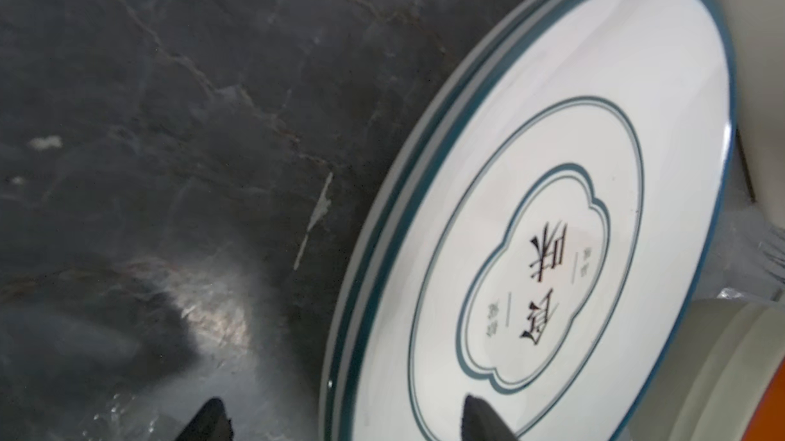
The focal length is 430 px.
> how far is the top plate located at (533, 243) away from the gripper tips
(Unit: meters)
About 0.092 meters.
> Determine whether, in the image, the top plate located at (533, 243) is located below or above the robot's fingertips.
Above.
